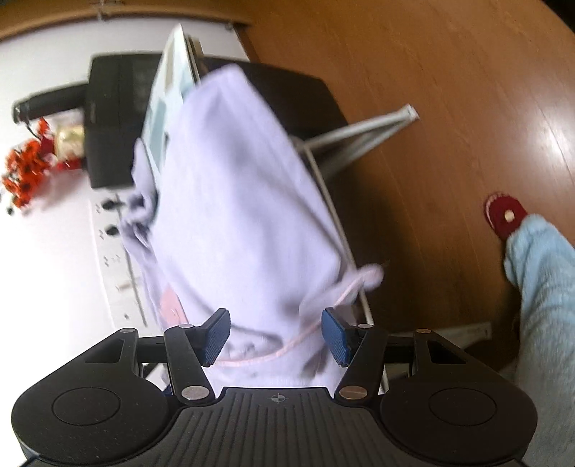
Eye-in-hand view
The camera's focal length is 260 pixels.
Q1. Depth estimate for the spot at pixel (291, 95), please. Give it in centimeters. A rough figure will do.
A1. Its depth is about 81 centimeters.

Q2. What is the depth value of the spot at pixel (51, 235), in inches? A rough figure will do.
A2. Looks like 23 inches.

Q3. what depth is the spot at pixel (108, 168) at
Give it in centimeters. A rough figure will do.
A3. About 62 centimeters.

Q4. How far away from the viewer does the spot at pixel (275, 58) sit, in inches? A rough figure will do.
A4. 44 inches, roughly.

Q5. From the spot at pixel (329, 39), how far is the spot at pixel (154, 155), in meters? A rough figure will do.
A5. About 0.93 meters, straight-line.

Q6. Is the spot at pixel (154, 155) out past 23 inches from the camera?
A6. no

